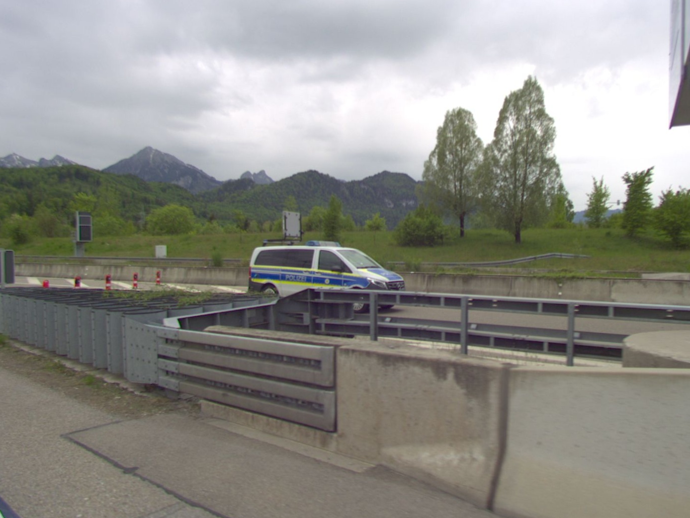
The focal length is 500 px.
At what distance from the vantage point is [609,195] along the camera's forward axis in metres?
53.3

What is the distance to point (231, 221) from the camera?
61.2 metres

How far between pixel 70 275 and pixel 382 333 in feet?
104

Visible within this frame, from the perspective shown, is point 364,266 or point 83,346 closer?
point 83,346

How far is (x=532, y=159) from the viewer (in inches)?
1625

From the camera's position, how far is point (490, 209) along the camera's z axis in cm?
4356

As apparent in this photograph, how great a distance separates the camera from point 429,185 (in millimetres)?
51276

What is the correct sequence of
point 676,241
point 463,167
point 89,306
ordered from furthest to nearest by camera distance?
point 463,167
point 676,241
point 89,306

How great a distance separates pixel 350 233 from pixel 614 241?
35.6 meters

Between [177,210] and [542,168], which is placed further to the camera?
[177,210]

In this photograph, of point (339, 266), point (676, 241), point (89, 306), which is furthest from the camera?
point (676, 241)

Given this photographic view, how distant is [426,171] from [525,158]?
1365 cm

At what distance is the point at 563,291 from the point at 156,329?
51.2ft

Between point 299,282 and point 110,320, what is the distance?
10.7 meters

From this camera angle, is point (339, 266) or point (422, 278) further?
point (422, 278)

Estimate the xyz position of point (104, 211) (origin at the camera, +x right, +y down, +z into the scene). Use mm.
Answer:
(-37844, -7354, 83771)

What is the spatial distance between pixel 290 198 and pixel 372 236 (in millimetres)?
20904

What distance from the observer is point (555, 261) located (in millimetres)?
38057

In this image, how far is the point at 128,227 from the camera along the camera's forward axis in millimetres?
76950

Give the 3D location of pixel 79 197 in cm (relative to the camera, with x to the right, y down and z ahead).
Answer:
(-3506, -799, 7054)

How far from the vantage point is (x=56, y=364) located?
7.99 metres

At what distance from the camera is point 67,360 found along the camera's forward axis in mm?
7927

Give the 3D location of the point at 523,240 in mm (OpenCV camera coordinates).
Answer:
(16668, -1646, 45344)
